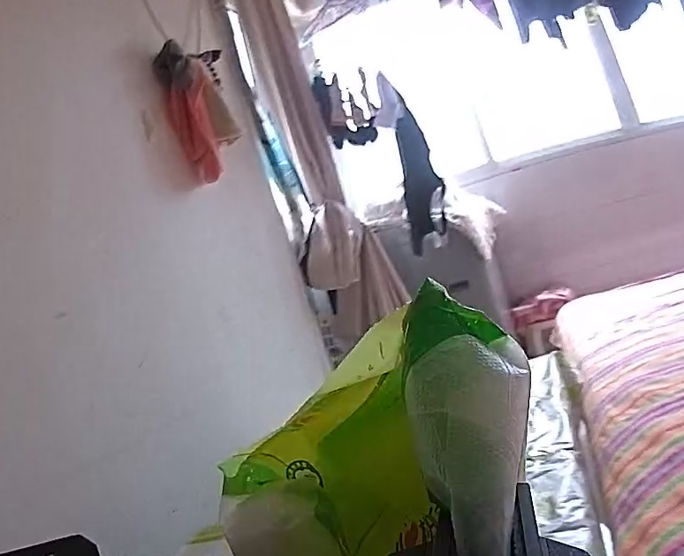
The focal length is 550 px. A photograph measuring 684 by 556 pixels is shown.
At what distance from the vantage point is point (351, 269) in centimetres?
189.9

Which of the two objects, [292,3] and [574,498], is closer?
[574,498]

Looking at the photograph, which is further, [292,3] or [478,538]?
[292,3]

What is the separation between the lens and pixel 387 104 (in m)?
2.040

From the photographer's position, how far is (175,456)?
1.024 m

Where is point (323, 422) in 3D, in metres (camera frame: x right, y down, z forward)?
(-0.006, 0.039, 0.147)

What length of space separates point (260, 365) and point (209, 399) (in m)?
0.273

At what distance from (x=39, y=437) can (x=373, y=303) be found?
4.504ft

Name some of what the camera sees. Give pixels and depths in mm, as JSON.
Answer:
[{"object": "green plastic bag", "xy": [354, 476], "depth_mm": 133}]

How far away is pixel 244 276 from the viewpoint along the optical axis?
1534mm

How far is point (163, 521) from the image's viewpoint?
0.910 meters

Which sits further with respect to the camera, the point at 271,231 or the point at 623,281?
the point at 623,281

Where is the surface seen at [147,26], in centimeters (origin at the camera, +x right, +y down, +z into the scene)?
(-58.7, -72.1, 136.4)

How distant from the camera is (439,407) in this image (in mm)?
107

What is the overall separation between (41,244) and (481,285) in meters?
1.732

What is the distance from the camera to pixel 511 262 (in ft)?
8.753

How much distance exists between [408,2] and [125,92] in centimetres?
185.4

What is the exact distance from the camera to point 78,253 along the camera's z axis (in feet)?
3.180
